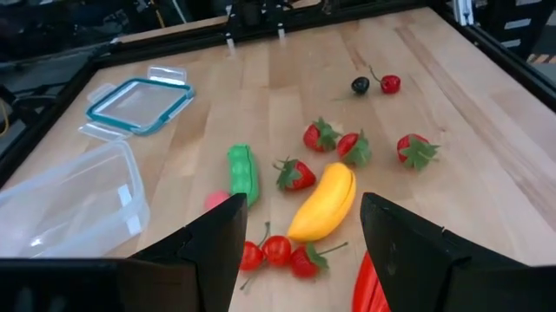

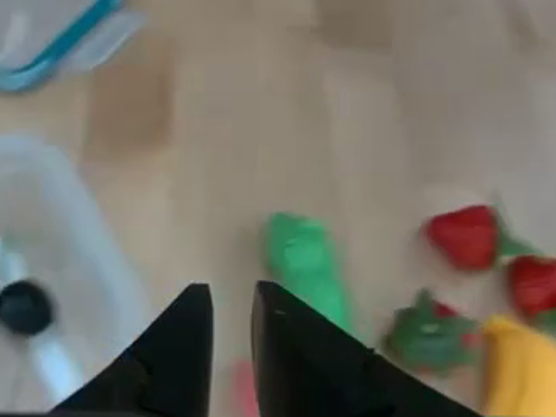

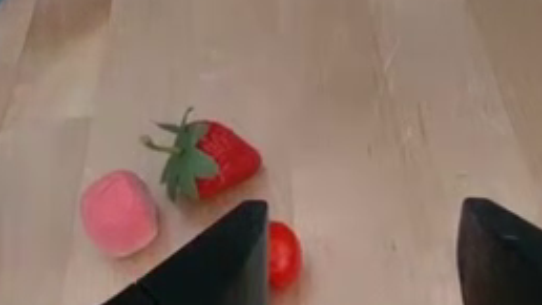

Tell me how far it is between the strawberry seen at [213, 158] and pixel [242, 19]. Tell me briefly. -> About 11 cm apart.
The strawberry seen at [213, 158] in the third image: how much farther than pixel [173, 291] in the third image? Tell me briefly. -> Something like 19 cm.
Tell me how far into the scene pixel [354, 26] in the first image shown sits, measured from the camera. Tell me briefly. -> About 55 cm from the camera.
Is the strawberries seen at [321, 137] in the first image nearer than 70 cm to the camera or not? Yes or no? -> Yes
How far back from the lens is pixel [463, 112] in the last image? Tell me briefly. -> Depth: 29 cm.
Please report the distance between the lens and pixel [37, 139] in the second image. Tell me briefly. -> Close to 27 cm.
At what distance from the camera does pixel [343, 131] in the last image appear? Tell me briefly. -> Looks like 29 cm.
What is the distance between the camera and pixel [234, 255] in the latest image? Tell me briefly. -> That's 9 cm.
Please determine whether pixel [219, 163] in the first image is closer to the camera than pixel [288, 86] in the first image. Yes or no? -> Yes
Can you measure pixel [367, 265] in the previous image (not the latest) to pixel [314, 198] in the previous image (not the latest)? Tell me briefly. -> approx 4 cm
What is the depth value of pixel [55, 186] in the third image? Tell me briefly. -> Close to 31 cm.
